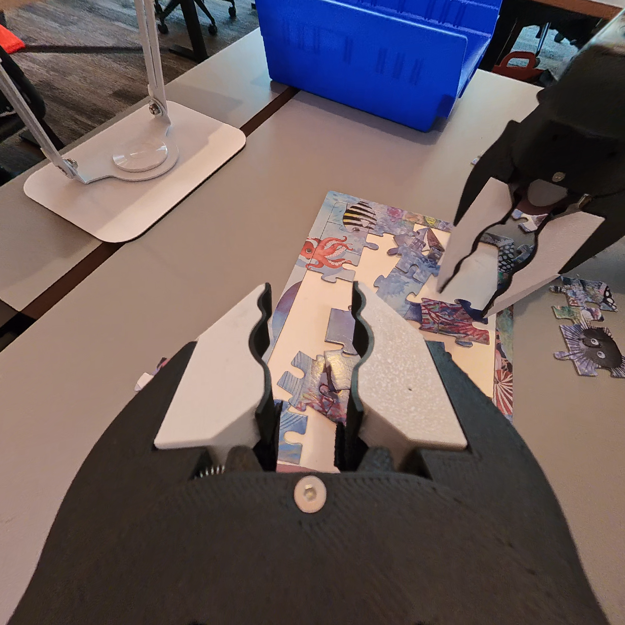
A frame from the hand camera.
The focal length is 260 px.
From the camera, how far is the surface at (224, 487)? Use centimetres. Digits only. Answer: 5.0
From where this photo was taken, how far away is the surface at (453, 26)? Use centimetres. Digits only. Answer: 40.9
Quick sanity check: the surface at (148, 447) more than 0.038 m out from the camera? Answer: yes
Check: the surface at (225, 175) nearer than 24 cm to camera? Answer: no
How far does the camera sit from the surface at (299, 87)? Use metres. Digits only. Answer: 0.406
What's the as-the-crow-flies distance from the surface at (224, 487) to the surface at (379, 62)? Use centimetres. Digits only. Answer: 45.7
